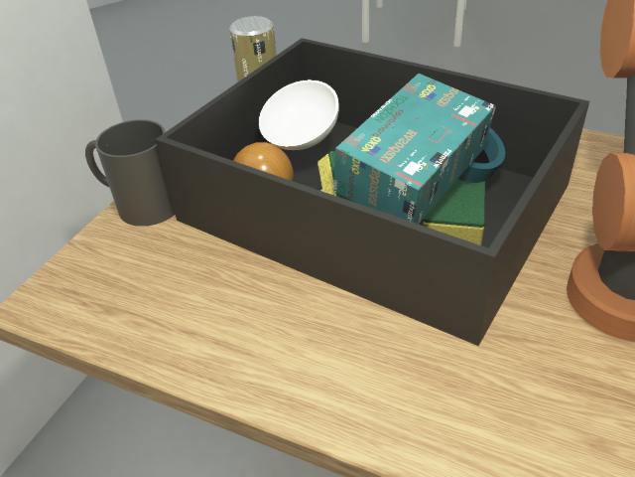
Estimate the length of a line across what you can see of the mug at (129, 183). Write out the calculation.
Actual span ≈ 12.8 cm
Opposite edges: (123, 122), (134, 225)
Span in pixels = √((134 - 123)² + (225 - 122)²) = 104 px
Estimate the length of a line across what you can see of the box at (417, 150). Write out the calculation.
Actual span ≈ 11.1 cm
Opposite edges: (375, 113), (453, 182)
Span in pixels = √((453 - 375)² + (182 - 113)²) = 104 px
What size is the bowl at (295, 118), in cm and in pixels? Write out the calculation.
Actual span ≈ 10.3 cm
Opposite edges: (271, 143), (329, 86)
Span in pixels = √((329 - 271)² + (143 - 86)²) = 81 px
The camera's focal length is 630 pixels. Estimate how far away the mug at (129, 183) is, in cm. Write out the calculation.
Depth = focal length × actual span / span in pixels = 630 × 12.8 / 104 = 77.5 cm
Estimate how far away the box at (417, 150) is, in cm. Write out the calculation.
Depth = focal length × actual span / span in pixels = 630 × 11.1 / 104 = 67.2 cm
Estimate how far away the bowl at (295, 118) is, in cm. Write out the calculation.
Depth = focal length × actual span / span in pixels = 630 × 10.3 / 81 = 80.1 cm
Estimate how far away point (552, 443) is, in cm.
53.4
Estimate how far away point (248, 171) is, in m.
0.653
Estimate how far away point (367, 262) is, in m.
0.633
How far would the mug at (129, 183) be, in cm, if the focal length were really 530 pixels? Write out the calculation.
Depth = focal length × actual span / span in pixels = 530 × 12.8 / 104 = 65.2 cm
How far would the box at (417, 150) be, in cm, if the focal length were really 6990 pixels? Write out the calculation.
Depth = focal length × actual span / span in pixels = 6990 × 11.1 / 104 = 746.0 cm
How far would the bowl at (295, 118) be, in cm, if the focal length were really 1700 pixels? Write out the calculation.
Depth = focal length × actual span / span in pixels = 1700 × 10.3 / 81 = 216.2 cm
